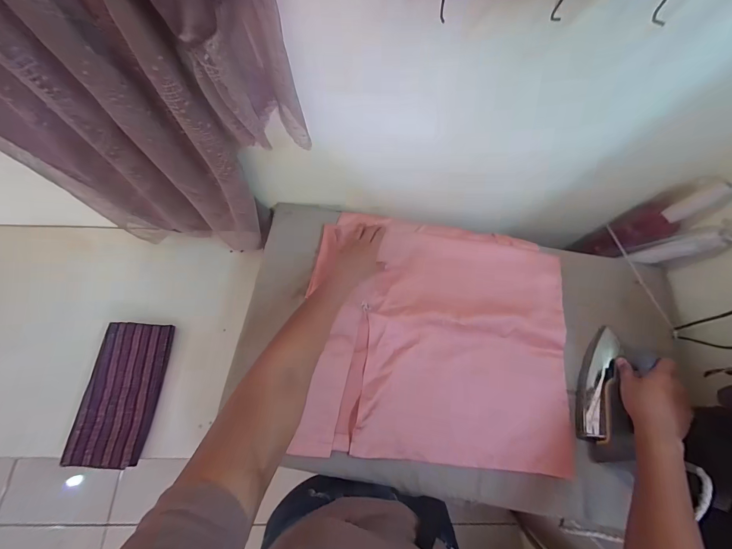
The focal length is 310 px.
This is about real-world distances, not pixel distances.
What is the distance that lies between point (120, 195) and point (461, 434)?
2.441 ft

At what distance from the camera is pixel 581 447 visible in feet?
1.691

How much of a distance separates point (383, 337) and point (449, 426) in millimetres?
178

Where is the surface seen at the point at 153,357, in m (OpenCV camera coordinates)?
(-0.448, 0.176, 0.656)

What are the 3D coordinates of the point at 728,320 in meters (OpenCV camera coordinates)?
(0.627, 0.079, 0.538)

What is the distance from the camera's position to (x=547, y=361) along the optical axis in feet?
1.771

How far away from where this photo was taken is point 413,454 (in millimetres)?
495

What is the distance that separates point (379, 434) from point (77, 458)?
57.2cm

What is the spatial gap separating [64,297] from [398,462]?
4.586 ft

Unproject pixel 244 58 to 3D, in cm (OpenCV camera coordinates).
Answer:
(-14.3, -25.4, 36.6)

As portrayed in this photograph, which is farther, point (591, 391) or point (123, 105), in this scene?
point (591, 391)

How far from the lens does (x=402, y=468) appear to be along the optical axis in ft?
1.629

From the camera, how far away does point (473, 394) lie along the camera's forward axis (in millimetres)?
518

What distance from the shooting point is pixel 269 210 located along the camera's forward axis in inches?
27.65

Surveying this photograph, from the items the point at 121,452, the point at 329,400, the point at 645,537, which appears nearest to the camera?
the point at 645,537

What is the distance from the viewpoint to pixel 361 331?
57.2cm

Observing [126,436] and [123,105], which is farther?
[126,436]

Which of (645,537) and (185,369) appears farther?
(185,369)

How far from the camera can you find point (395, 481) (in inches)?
19.24

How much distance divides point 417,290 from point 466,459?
29.0 centimetres

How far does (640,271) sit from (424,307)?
1.578ft

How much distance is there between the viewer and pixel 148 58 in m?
0.317

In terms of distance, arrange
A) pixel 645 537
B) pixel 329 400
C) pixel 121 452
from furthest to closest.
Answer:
pixel 121 452
pixel 329 400
pixel 645 537
